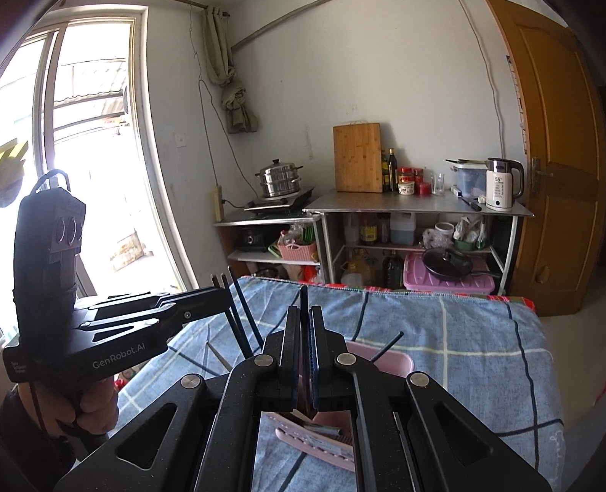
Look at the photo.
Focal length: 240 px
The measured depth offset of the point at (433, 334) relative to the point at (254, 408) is 0.3 m.
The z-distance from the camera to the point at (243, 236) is 1.6 m.
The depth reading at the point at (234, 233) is 1.6 m.
